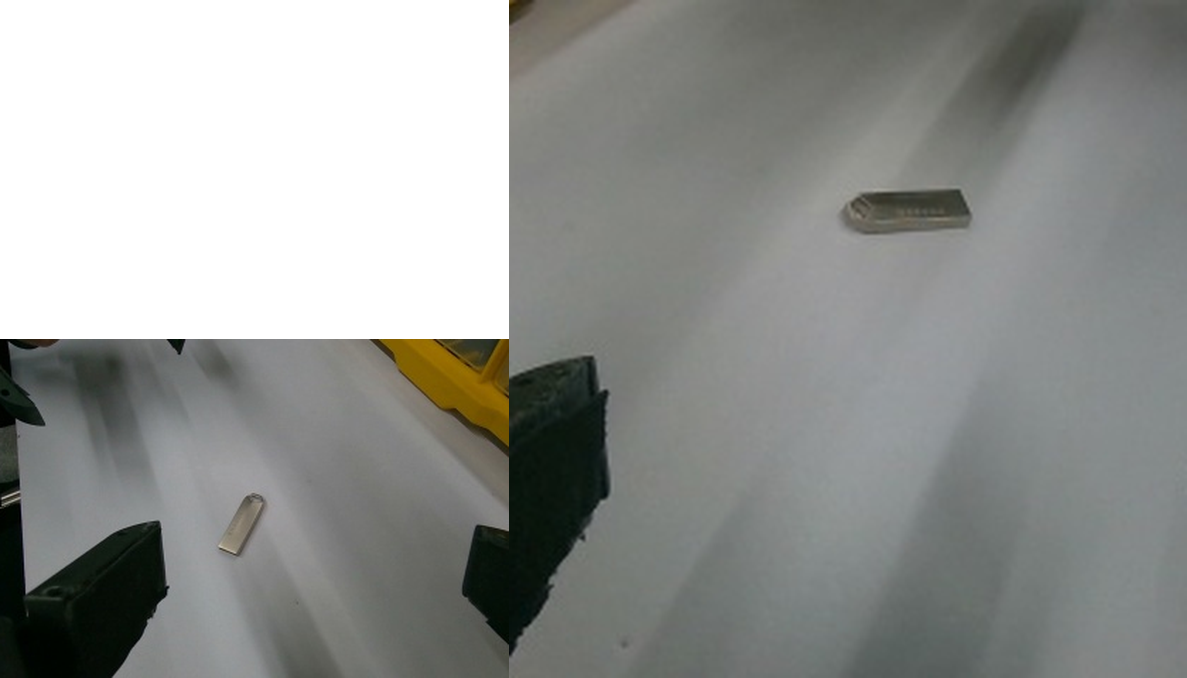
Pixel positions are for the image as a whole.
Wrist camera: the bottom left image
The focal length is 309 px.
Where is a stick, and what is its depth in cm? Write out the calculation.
Pixel: (241, 524)
Edge pixels: (227, 551), (258, 494)
Size in the image = sqrt((258 - 227)^2 + (551 - 494)^2) = 65 px
Physical size ≈ 4.0 cm
Depth = focal length * physical size / size in the image = 309 * 4.0 / 65 = 19.0 cm
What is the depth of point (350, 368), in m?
0.239
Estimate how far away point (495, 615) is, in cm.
7.8
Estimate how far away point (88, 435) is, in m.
0.228
